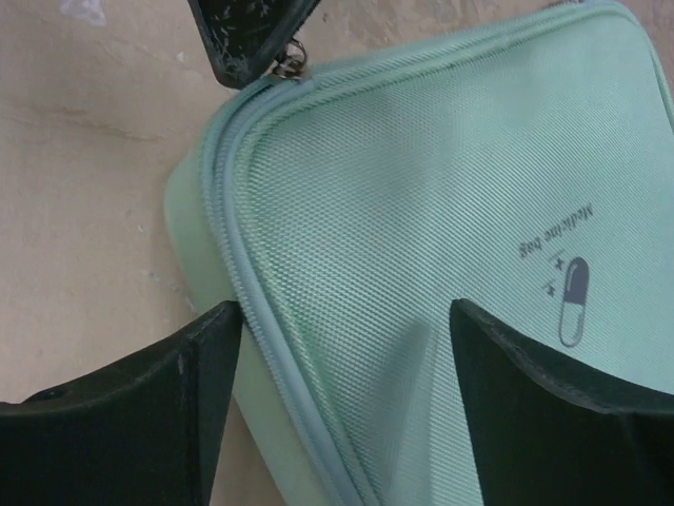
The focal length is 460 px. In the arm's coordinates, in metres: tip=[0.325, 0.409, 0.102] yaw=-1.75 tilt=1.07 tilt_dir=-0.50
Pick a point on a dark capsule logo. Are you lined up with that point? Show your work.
Dark capsule logo: pixel (575, 290)
Where the gripper would land, going straight down: (344, 307)
Error right in the picture ≈ 0.118 m
Error up in the picture ≈ 0.006 m
Picture right, in the arm's axes = (cos(yaw), sin(yaw)) = (cos(-1.75), sin(-1.75)) = (-0.178, -0.984)
Picture up, in the arm's axes = (-sin(yaw), cos(yaw)) = (0.984, -0.178)
Move = error right * picture right + error up * picture up = 0.118 * (-0.178, -0.984) + 0.006 * (0.984, -0.178) = (-0.015, -0.117) m
New position = tip + move = (0.325, 0.409) + (-0.015, -0.117) = (0.310, 0.292) m
Length of the move = sqrt((-0.015)^2 + (-0.117)^2) = 0.118 m
Lined up (within 0.02 m)? 0.118 >= 0.02, so no
